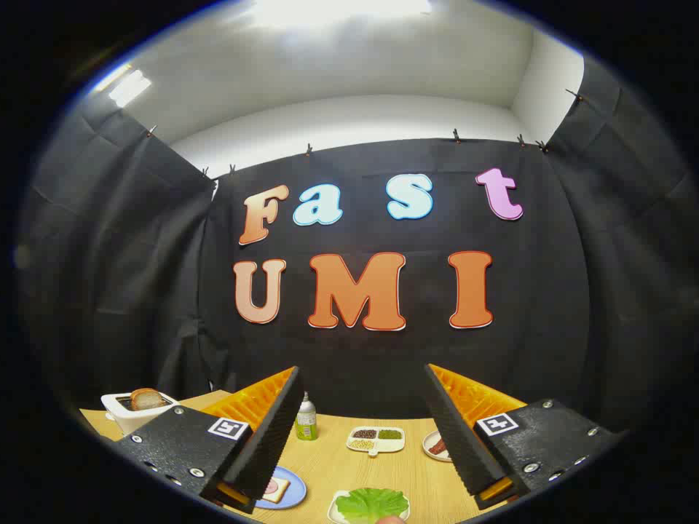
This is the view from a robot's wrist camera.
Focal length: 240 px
The z-distance from the camera to pixel 251,182 is 1.30 meters.
The z-distance from the camera to pixel 281,274 is 1.02 meters.
The z-distance from the camera to pixel 395,316 is 0.81 meters.
The z-distance from the camera to pixel 501,364 is 0.66 meters.
